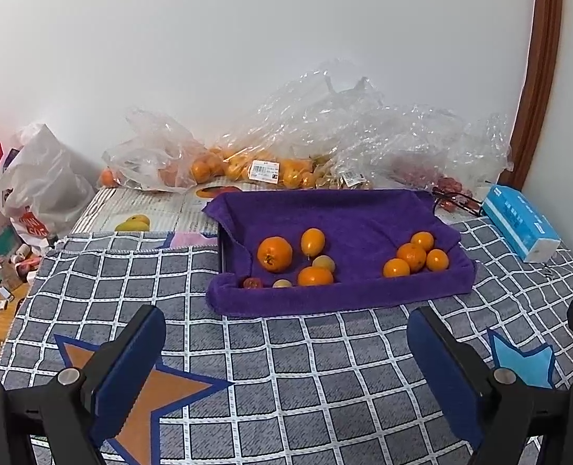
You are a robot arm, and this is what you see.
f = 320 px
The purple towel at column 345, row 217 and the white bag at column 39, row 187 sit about 57.7 centimetres from each other.
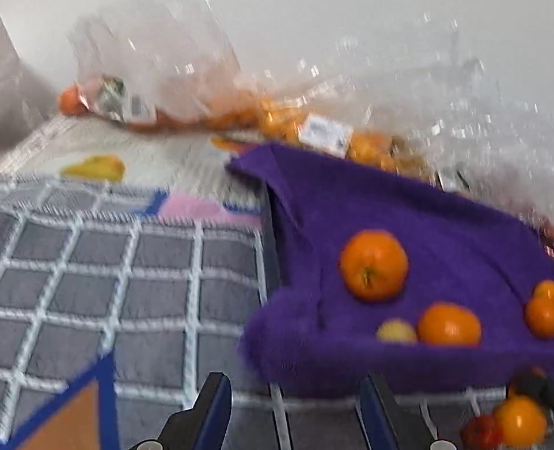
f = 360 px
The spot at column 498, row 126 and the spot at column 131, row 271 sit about 42.7 centimetres from each other.
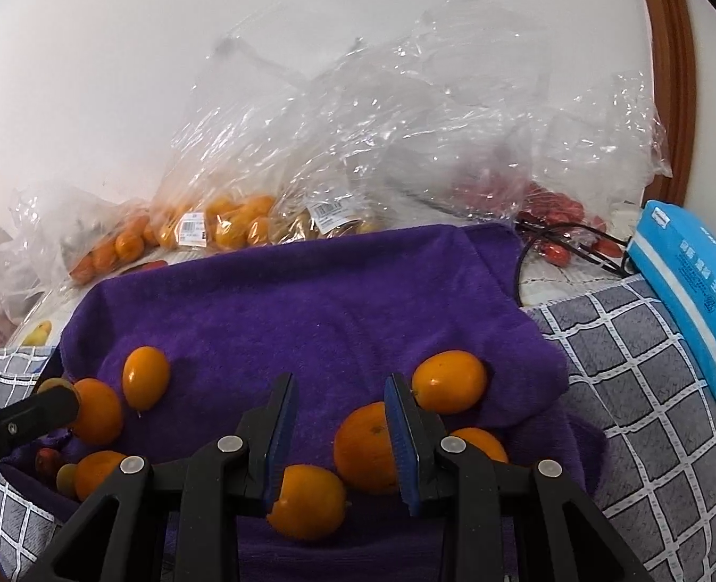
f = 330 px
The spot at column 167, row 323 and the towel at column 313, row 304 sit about 12.5 centimetres from each other.
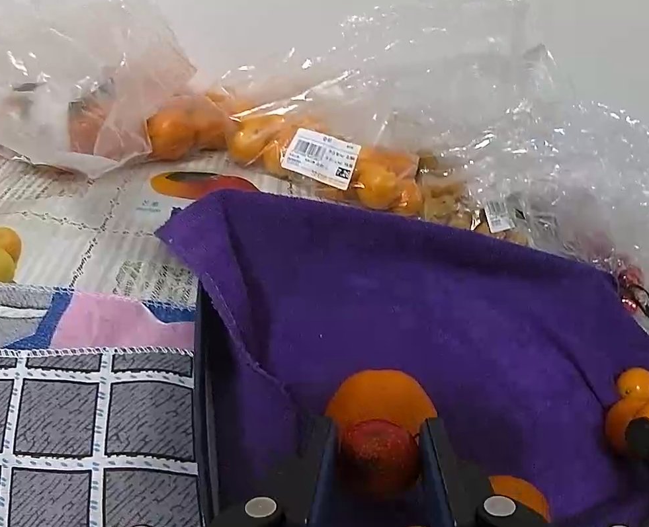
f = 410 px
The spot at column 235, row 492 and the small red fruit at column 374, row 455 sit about 5.9 centimetres from each other.
